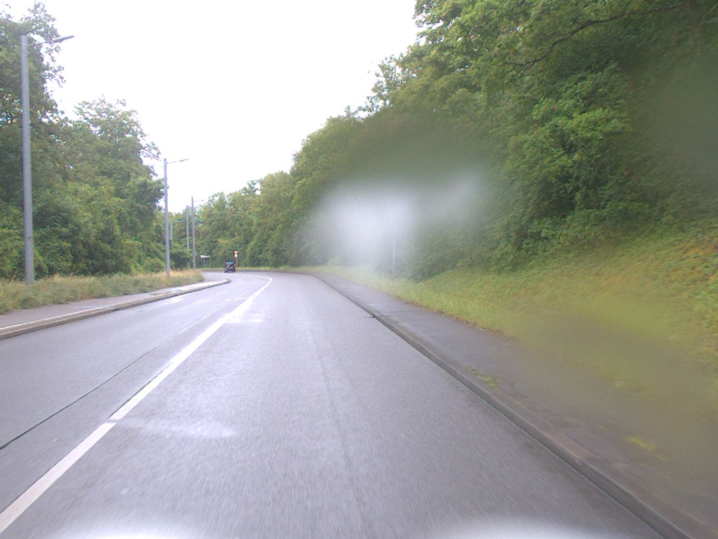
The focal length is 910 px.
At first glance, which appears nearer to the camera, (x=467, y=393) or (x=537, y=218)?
(x=467, y=393)

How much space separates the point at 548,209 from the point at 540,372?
17.8m

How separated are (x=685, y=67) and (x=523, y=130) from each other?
5037 mm

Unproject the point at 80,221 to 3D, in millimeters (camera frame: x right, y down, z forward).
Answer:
(-13822, -2274, 44718)

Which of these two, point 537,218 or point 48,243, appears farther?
point 48,243

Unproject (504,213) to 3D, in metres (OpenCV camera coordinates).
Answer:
(4.78, -1.75, 30.22)

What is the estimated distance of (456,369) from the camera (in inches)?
467

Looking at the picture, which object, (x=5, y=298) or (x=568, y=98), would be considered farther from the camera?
(x=5, y=298)

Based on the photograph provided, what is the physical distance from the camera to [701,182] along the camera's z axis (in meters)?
22.1

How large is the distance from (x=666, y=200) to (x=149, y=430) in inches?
703

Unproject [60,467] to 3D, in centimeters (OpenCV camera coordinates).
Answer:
(-217, 137, 656)

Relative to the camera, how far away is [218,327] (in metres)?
20.4

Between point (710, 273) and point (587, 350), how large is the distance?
252 inches

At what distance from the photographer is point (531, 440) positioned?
301 inches

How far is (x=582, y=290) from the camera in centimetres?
2044

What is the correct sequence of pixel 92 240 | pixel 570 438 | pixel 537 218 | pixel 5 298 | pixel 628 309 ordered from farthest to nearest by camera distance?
pixel 92 240, pixel 537 218, pixel 5 298, pixel 628 309, pixel 570 438

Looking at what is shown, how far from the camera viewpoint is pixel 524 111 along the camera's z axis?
89.6ft

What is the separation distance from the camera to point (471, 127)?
32087mm

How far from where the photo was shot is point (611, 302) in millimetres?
18330

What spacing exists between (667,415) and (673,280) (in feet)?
34.5

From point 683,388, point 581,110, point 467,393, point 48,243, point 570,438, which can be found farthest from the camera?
point 48,243

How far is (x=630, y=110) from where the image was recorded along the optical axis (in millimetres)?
24796

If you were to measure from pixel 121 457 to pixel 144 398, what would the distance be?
292cm
